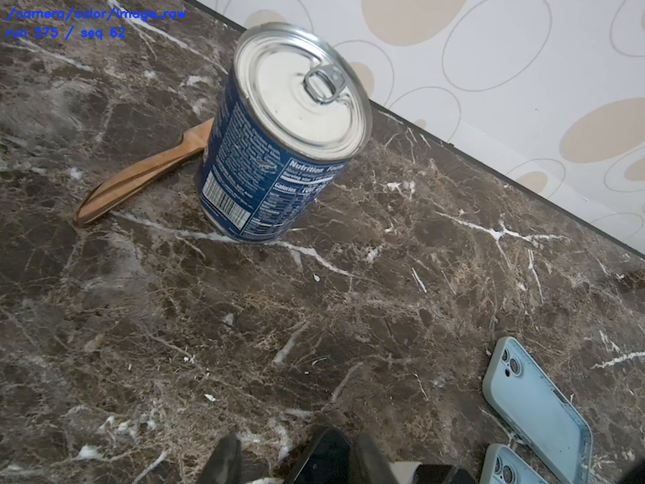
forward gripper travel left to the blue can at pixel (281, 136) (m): 0.116
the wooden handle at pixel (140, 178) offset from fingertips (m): left by 0.106, up by 0.031, forward by 0.178
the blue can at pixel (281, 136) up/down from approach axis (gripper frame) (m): up by 0.065
